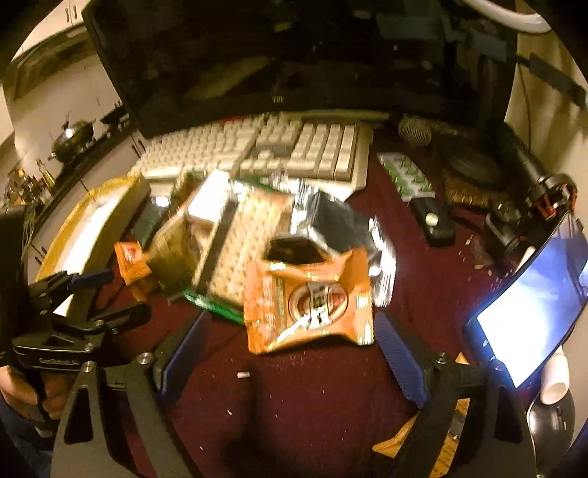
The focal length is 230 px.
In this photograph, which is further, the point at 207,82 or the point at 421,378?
the point at 207,82

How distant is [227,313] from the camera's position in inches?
6.15

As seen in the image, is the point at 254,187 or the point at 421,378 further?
the point at 254,187

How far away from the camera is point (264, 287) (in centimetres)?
14.7

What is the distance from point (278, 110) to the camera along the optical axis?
1.046ft

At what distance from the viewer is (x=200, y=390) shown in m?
0.131

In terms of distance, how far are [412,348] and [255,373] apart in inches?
4.23

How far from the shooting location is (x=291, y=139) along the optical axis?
281 millimetres

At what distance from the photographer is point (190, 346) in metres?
0.081

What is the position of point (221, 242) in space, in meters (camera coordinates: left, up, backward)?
(0.054, 0.004, -0.162)

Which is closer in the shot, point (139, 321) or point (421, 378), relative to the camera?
point (421, 378)

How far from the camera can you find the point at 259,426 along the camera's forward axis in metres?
0.111

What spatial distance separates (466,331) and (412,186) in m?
0.171

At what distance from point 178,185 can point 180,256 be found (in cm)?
9.4

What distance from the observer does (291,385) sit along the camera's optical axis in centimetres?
12.8

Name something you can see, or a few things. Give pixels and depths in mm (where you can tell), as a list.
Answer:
- lit phone (533,305)
- pill blister (404,177): 240 mm
- black fob (434,224): 174 mm
- silver pouch (338,224): 165 mm
- microphone (415,132): 259 mm

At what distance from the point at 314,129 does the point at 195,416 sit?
0.343 meters

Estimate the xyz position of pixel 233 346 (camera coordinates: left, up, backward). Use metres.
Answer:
(0.045, -0.073, -0.152)
